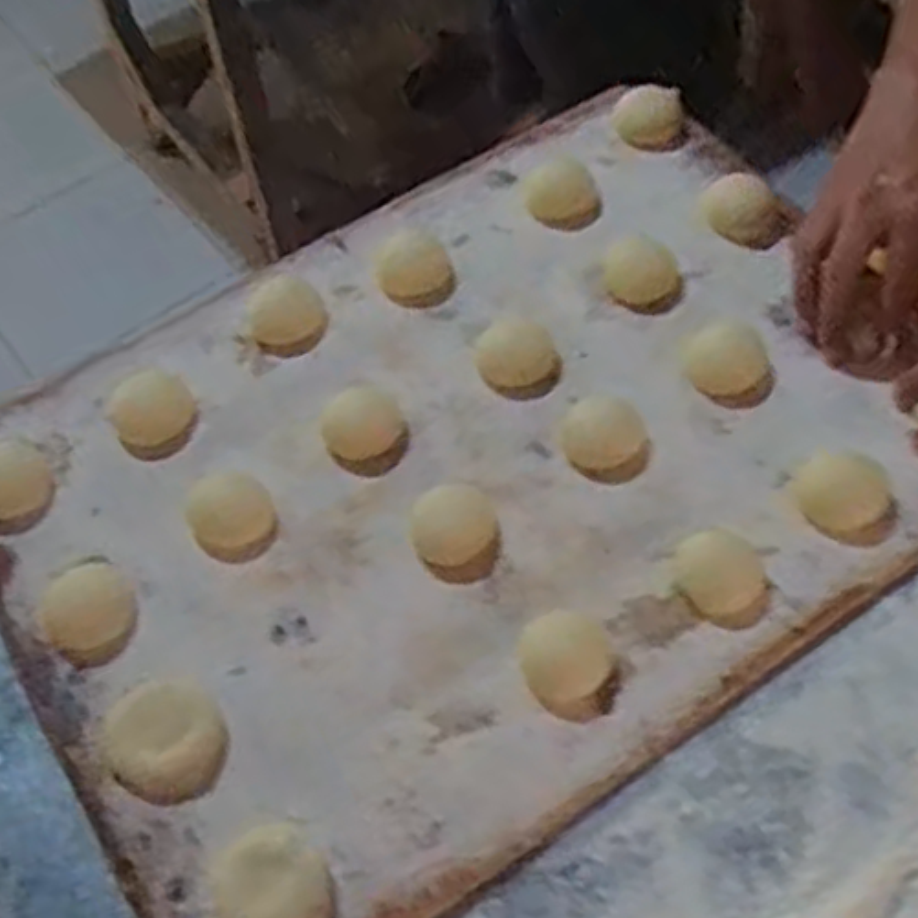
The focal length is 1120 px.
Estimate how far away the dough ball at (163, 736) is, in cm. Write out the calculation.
Edge pixels: (98, 743), (228, 743)
Real size: about 6.5 cm
Size in pixels = 228 - 98 = 130 px
Distance = focal length * real size / size in pixels = 1120 * 6.5 / 130 = 56.0 cm
